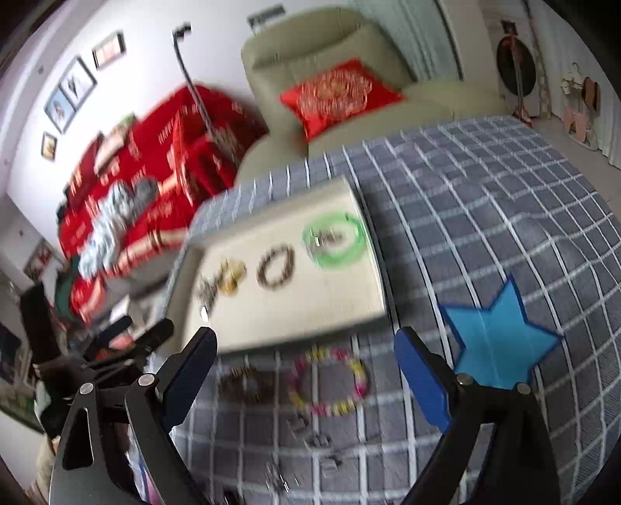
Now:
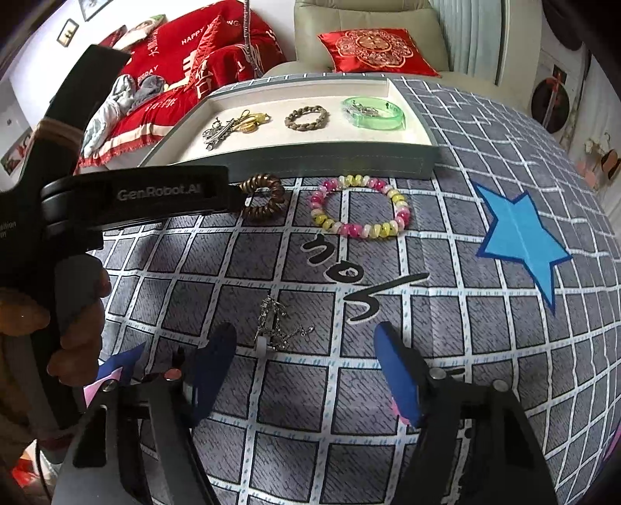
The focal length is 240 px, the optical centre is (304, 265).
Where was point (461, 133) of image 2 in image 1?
[431, 220]
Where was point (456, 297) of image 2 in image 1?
[406, 451]
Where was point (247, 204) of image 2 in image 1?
[245, 387]
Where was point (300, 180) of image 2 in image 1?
[278, 353]
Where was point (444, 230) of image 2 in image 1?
[401, 386]
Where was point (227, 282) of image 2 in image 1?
[245, 448]
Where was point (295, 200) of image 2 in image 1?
[277, 379]
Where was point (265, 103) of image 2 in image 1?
[239, 241]
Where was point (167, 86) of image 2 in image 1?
[161, 187]
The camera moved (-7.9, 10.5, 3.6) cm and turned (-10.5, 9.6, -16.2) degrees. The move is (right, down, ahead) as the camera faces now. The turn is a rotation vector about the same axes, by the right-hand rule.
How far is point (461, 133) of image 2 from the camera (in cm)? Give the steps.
Match in image 1: (431, 220)
Lens distortion: too large to triangulate
Estimated depth ≈ 21.7 cm
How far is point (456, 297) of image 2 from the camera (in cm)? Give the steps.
Match in image 1: (406, 451)
Lens distortion: too large to triangulate
Estimated depth ≈ 12.4 cm
